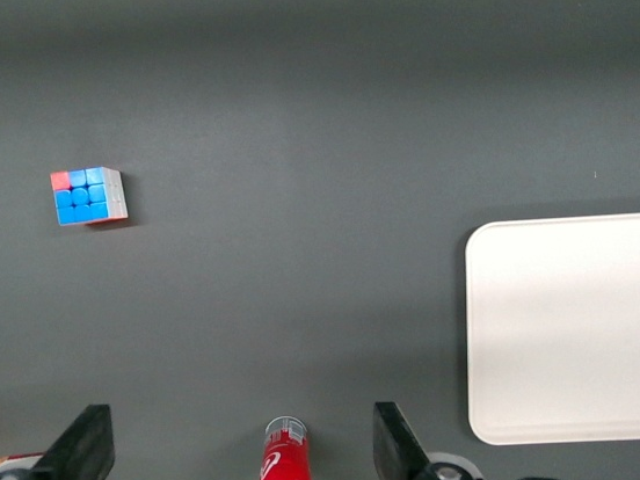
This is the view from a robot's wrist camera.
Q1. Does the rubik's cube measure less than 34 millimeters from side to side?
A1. No.

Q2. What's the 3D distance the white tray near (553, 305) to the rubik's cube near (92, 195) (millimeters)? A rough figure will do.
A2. My estimate is 533 millimeters.

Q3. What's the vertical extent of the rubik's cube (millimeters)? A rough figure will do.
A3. It's 51 millimeters tall.

